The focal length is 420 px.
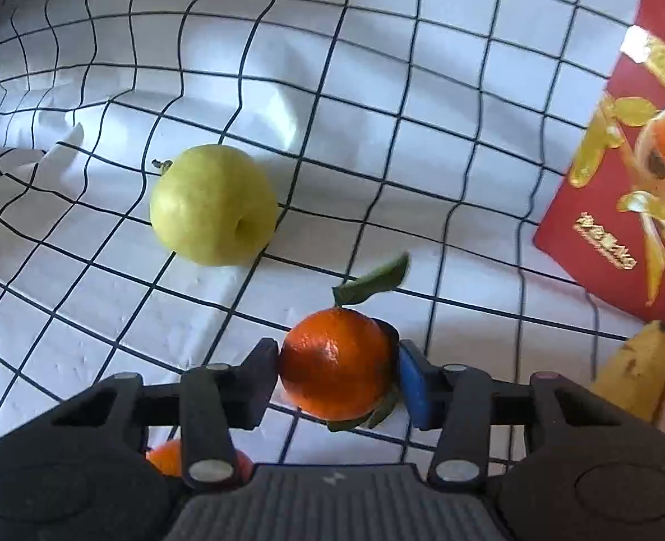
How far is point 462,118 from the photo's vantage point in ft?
0.73

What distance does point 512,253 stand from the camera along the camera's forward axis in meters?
0.23

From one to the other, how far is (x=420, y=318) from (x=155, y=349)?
130 mm

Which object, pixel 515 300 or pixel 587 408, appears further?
pixel 515 300

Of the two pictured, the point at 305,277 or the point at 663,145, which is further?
the point at 305,277

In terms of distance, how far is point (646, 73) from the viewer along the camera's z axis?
0.431ft

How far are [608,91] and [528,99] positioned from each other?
0.270 feet

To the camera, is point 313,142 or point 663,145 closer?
point 663,145

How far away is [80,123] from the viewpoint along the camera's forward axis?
246 millimetres

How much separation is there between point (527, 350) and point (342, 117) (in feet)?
0.52

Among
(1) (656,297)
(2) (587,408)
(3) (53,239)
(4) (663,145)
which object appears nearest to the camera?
(2) (587,408)

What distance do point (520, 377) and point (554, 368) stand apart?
0.02 m

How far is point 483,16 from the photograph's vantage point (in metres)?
0.20

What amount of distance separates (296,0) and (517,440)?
0.28 metres

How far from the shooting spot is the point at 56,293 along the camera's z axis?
0.20 meters

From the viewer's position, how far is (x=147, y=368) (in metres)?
0.18

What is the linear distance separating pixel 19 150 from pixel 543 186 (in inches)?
14.68

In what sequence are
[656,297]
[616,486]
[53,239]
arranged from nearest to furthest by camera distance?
[616,486] → [656,297] → [53,239]

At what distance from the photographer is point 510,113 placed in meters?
0.23

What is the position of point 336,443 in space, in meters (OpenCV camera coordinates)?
(0.001, 0.072, 0.165)

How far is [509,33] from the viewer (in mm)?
206

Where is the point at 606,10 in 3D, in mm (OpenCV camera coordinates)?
(161, -149, 170)

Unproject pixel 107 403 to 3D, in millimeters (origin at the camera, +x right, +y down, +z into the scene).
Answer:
(-48, 29, 78)
